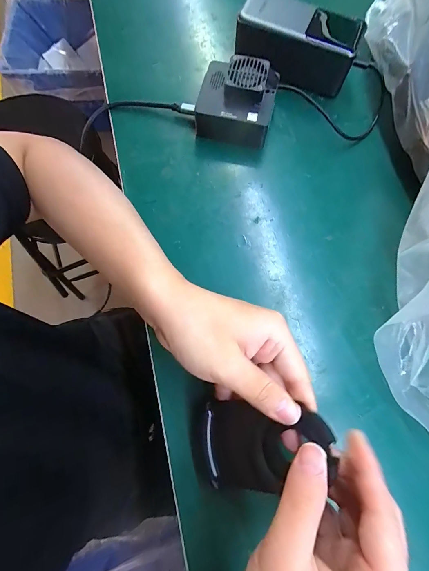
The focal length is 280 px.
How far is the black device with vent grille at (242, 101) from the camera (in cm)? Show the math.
Opposite edges: (245, 55), (228, 143)
Real span ≈ 9.6 cm
Apparent span = √((245 − 228)² + (143 − 55)²) = 90 px
Depth = focal length × real span / apparent span = 280 × 9.6 / 90 = 29.9 cm
